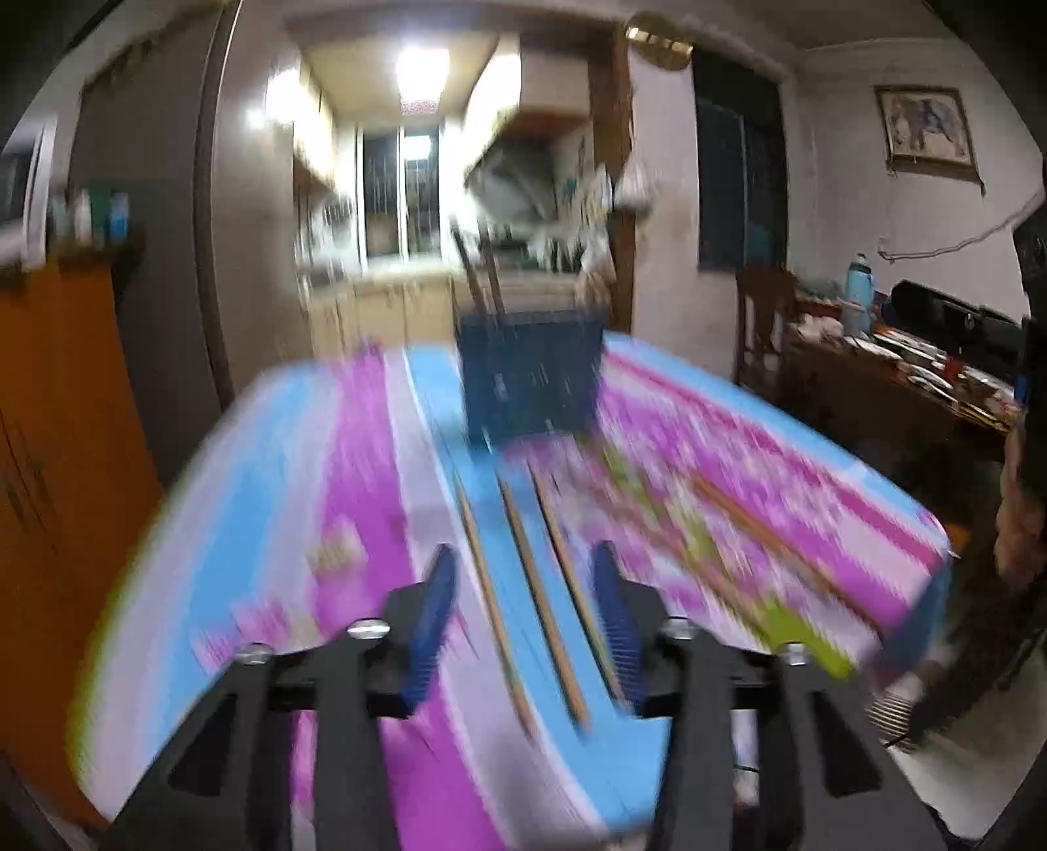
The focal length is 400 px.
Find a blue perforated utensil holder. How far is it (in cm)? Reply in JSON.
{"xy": [529, 367], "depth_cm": 36.2}
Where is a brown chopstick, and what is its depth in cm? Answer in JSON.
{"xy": [572, 692], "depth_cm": 16.9}
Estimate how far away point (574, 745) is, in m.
0.148
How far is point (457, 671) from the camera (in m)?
0.186
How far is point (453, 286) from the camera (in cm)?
282.3
